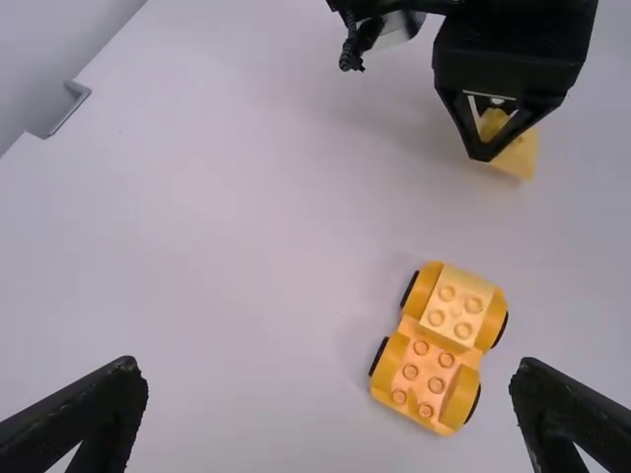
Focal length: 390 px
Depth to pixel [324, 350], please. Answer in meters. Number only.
0.257
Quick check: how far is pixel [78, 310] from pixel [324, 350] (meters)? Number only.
0.189
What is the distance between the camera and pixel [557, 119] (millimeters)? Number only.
304
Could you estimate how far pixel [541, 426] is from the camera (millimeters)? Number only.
82
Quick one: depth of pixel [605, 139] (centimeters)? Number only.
29.3
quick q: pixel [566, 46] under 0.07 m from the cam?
no
